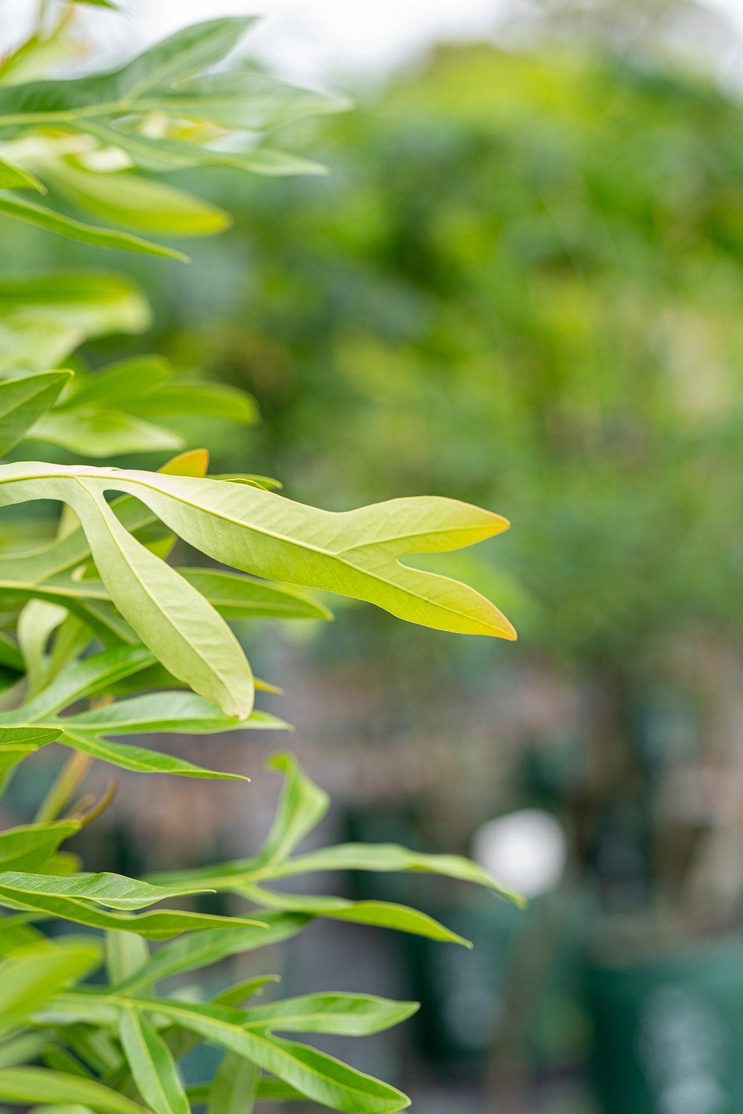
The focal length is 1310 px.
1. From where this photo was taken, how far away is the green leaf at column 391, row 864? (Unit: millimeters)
Somewhere near 382 millimeters.
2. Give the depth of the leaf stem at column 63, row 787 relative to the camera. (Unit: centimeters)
The depth is 42 centimeters.
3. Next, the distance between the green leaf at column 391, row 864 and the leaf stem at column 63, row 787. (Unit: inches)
The distance is about 4 inches.
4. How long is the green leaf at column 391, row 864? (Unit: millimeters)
Looks like 72 millimeters.
